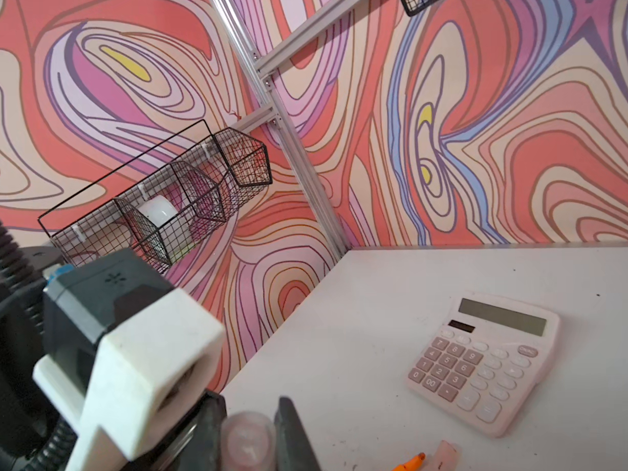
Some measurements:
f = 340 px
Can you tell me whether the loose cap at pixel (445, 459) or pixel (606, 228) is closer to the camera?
The loose cap at pixel (445, 459)
